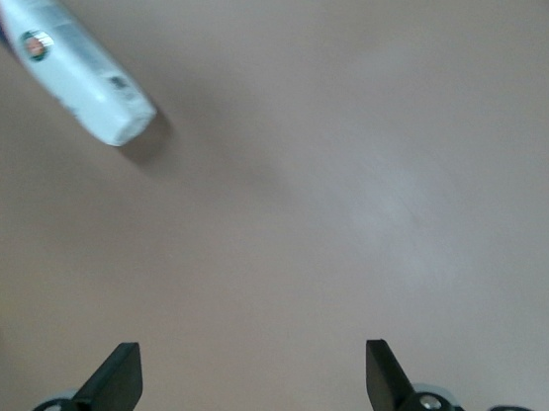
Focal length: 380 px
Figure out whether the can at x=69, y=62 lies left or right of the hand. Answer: Left
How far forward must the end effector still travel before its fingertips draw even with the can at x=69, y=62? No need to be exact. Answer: Approx. 23 centimeters
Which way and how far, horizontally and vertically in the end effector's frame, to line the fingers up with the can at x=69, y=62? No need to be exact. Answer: 19 centimeters left and 18 centimeters up
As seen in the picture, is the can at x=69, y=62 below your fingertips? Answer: No
